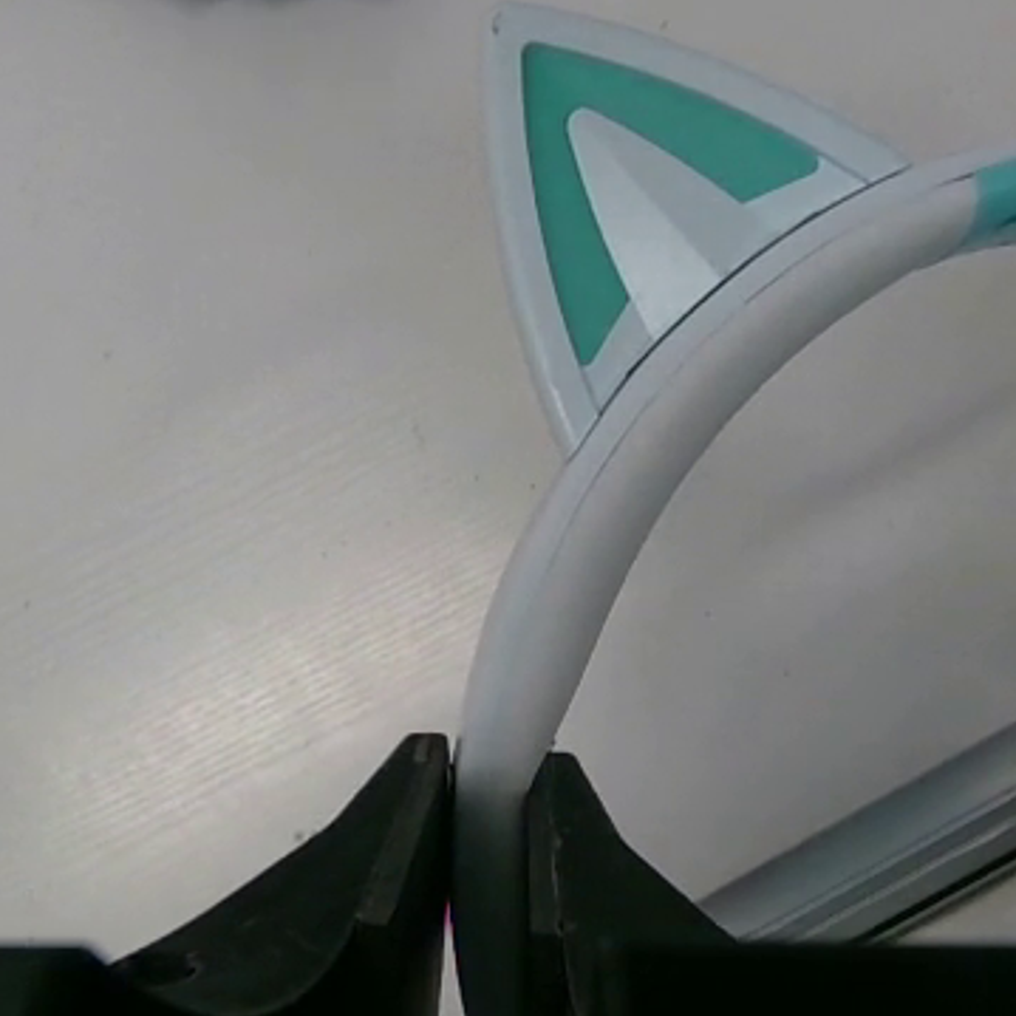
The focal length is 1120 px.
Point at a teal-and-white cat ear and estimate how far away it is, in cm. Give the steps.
Position in the image: (652, 165)
Edges: (493, 22), (717, 285)
Span in pixels = sqrt((717 - 493)^2 + (285 - 22)^2) = 345 px
Real span ≈ 3.9 cm
Depth = focal length * real span / span in pixels = 1120 * 3.9 / 345 = 12.7 cm
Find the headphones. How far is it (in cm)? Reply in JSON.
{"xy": [694, 219], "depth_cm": 12.9}
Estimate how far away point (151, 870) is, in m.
0.380
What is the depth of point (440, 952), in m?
0.129
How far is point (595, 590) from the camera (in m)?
0.131
